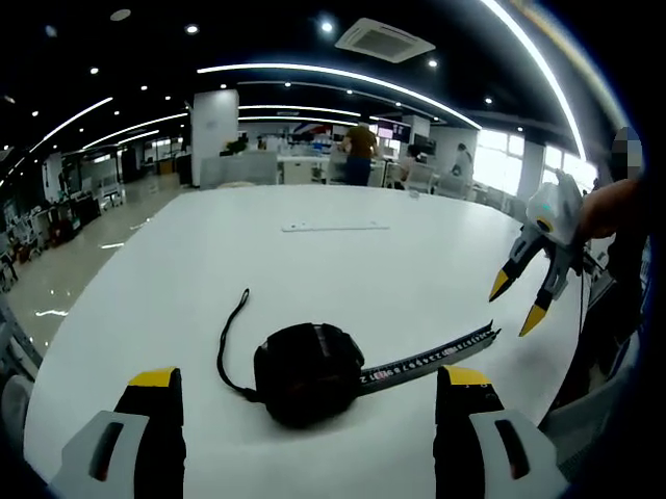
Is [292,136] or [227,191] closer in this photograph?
[227,191]

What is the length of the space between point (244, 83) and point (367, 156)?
3.827 m

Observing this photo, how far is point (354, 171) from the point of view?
9.288 ft

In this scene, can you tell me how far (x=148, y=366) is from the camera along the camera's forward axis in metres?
0.174

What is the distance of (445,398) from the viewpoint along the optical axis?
7.1 cm

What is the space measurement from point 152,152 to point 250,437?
267.13 inches

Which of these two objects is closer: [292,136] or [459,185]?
[459,185]

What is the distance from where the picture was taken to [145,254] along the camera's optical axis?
0.381 meters

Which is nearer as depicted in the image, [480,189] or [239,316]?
[239,316]

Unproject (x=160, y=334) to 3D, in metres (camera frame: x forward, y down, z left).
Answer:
(0.218, 0.091, 0.202)

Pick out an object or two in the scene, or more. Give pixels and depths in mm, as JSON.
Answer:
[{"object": "blade", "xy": [427, 361], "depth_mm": 209}, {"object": "case", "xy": [310, 371], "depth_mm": 129}]

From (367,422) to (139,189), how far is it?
5881mm

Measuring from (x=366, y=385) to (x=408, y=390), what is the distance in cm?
4.9

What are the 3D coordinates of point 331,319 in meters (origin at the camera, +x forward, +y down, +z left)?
(0.278, 0.073, -0.015)

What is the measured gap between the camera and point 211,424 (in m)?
0.141

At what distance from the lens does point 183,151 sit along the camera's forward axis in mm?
4358

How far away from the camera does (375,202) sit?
852 millimetres

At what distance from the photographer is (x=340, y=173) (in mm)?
3006
